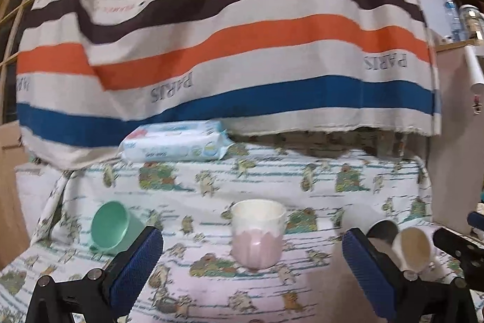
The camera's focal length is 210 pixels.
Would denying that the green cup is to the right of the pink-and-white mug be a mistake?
no
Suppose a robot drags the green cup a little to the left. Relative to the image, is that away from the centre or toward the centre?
away from the centre
